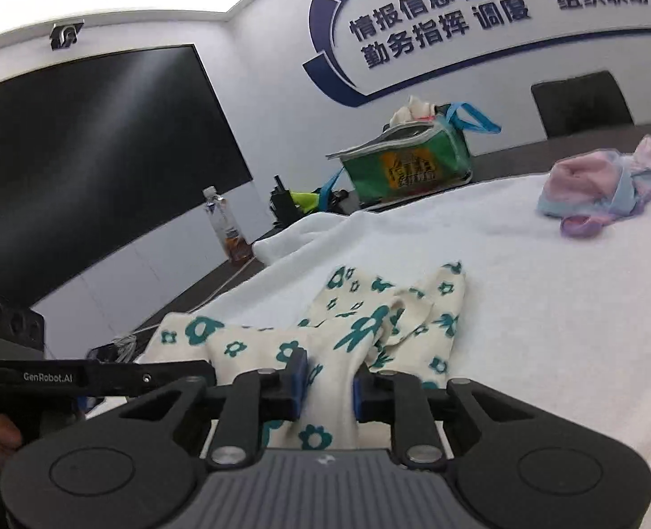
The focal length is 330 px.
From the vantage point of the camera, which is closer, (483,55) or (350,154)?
(350,154)

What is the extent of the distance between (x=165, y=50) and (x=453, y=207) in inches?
110.74

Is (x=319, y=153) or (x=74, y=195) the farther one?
(x=319, y=153)

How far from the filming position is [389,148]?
0.695 metres

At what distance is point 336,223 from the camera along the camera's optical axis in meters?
0.644

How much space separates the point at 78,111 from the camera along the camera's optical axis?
160.3cm

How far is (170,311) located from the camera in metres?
0.718

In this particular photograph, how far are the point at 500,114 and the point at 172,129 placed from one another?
8.080 ft

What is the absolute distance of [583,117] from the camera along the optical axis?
1103mm

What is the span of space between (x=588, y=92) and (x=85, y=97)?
293.1 centimetres

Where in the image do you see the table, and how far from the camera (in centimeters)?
(531, 296), 24.3 centimeters

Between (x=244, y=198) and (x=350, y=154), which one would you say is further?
(x=244, y=198)

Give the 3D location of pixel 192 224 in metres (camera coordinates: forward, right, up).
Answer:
(2.248, -0.943, 0.287)

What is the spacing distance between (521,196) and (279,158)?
2.863m

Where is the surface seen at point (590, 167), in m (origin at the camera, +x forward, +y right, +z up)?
(0.304, 0.324, 0.123)

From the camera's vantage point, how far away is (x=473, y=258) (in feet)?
1.146

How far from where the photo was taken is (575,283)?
0.747ft

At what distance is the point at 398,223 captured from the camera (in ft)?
1.771
